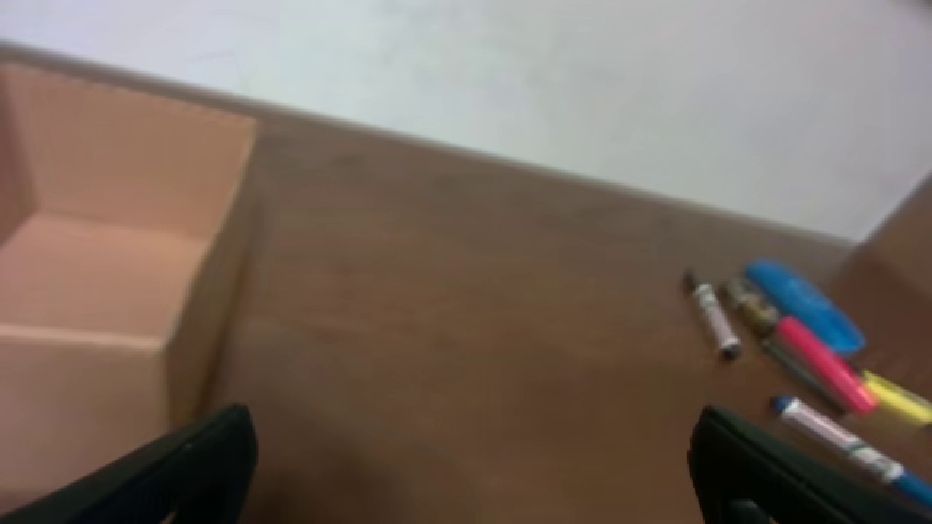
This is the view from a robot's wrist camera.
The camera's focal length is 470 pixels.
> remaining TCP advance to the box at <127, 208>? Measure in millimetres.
around 232 millimetres
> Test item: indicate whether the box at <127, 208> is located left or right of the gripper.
left
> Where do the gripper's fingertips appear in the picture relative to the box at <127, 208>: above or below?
below
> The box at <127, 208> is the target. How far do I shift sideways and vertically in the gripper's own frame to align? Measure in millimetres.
234 millimetres to the left, then 35 millimetres down
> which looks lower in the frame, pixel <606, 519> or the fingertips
pixel <606, 519>
